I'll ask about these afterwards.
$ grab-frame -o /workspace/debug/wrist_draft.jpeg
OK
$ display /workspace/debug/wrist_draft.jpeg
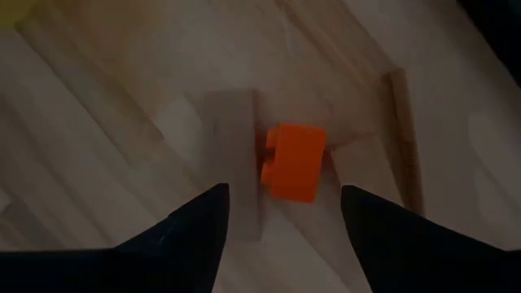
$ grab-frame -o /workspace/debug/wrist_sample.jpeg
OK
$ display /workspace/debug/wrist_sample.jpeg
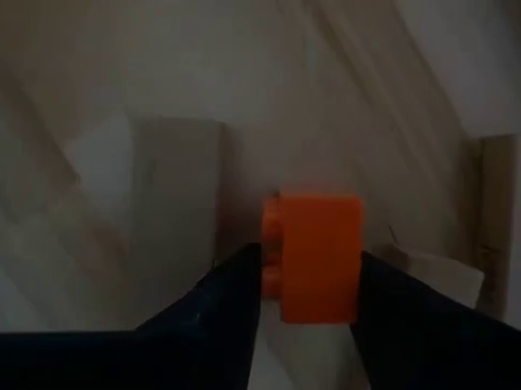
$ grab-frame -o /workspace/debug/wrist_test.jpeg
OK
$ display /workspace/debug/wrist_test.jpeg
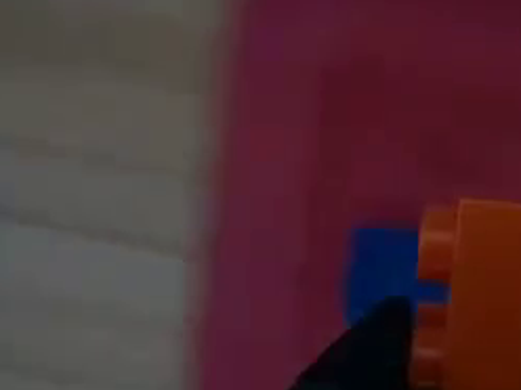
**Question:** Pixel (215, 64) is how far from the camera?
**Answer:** 26.0 cm

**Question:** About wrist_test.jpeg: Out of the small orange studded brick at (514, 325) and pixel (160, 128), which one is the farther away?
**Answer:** pixel (160, 128)

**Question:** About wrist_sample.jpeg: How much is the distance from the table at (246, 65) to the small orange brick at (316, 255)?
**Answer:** 6.5 cm

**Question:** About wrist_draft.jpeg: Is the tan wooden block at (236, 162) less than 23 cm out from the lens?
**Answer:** yes

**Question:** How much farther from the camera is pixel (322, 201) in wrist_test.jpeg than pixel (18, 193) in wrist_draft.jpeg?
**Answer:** 8.9 cm

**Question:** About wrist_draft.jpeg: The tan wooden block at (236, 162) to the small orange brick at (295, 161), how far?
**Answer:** 3.5 cm

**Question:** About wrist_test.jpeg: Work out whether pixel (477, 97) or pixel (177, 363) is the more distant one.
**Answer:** pixel (177, 363)

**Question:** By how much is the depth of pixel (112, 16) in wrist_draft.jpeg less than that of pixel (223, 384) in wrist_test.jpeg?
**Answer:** 12.0 cm

